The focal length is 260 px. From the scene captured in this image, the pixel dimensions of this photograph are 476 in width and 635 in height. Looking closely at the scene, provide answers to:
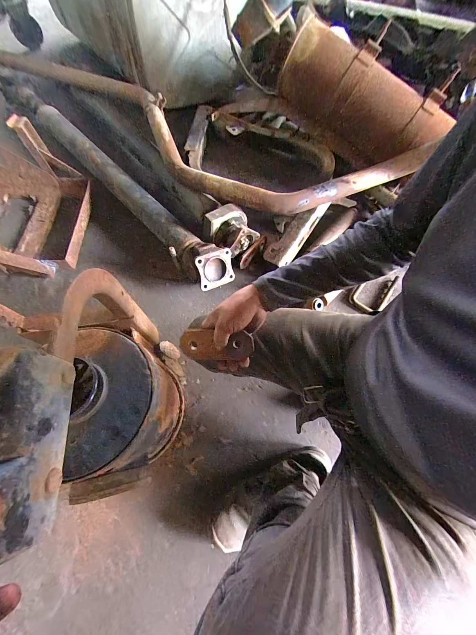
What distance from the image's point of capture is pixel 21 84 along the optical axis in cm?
135.1

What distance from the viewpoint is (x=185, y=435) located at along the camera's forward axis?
66.5 centimetres

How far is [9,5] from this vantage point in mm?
1618

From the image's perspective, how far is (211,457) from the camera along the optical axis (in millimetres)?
639

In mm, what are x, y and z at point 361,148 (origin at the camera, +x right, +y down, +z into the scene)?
(419, -573, 864)

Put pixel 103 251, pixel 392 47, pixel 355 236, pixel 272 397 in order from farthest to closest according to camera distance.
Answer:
pixel 392 47 → pixel 103 251 → pixel 272 397 → pixel 355 236

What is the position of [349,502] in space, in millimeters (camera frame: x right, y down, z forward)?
(134, 221, 305)

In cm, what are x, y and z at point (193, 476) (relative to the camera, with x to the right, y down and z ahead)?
(-10.7, 38.3, 61.7)

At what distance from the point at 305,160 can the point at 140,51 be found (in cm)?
89.5

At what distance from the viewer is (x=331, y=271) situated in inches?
16.05

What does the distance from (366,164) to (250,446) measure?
99.4 centimetres

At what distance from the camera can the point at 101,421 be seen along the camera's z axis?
43.5 cm

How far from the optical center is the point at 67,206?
1019 mm

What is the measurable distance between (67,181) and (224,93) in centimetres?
105.4

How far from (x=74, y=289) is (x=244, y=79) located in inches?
52.56

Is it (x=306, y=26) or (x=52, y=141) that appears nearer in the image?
(x=306, y=26)

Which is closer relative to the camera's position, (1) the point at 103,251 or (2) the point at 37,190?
(1) the point at 103,251

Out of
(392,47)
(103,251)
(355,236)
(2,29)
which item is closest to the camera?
(355,236)

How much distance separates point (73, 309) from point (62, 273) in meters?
0.674

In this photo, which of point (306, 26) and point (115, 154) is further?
point (115, 154)

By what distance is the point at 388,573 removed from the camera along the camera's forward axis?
9.44 inches

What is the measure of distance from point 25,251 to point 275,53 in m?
1.113

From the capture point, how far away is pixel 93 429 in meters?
0.428
